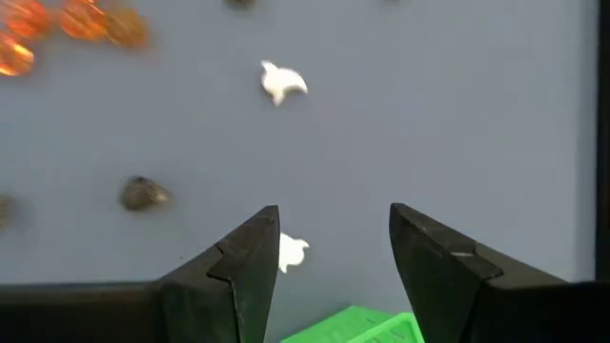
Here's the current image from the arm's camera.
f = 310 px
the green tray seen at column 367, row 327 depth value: 0.176 m
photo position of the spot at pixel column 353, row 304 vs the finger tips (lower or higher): lower
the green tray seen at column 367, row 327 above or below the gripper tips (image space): below
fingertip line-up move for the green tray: 0.026 m right, 0.089 m down
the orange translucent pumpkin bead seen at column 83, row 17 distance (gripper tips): 0.189 m
